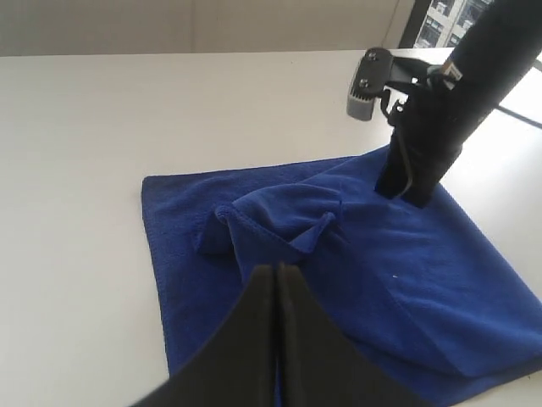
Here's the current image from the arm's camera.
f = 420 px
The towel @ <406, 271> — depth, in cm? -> 39.3 cm, roughly.
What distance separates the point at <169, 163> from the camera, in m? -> It's 0.479 m away.
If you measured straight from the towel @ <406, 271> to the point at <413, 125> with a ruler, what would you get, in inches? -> It comes to 5.4 in.
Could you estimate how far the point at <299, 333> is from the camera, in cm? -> Estimated at 8.1 cm.
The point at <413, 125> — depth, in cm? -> Close to 36.2 cm.
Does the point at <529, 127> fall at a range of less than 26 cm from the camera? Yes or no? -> no
